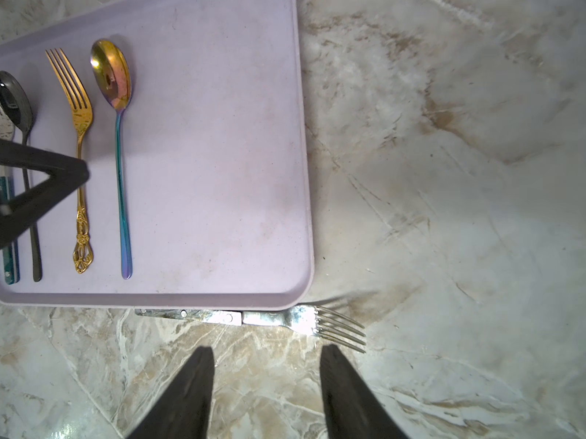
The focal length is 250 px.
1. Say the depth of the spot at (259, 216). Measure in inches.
8.4 inches
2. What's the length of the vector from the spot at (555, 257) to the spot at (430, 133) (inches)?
4.5 inches
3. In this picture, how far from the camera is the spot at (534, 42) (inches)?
7.2 inches
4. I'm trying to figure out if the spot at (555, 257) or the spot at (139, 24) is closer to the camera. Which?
the spot at (555, 257)
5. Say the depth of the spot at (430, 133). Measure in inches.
7.6 inches
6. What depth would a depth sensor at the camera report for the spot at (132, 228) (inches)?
9.1 inches
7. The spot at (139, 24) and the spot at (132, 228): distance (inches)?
7.2 inches
